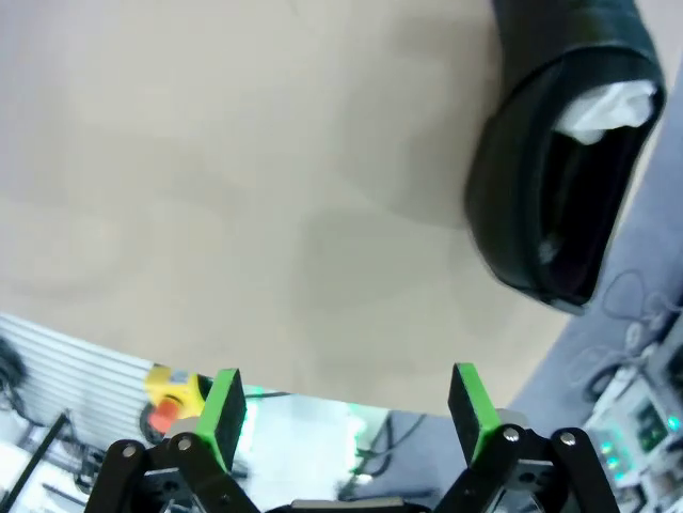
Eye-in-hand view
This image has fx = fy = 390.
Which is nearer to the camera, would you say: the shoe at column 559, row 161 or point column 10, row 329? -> shoe at column 559, row 161
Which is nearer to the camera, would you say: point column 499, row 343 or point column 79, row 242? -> point column 79, row 242
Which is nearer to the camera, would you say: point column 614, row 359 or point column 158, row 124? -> point column 158, row 124
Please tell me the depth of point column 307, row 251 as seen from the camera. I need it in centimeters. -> 26.3
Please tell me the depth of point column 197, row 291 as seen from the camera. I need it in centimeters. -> 28.3
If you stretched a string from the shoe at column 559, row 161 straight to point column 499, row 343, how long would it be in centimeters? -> 17.3
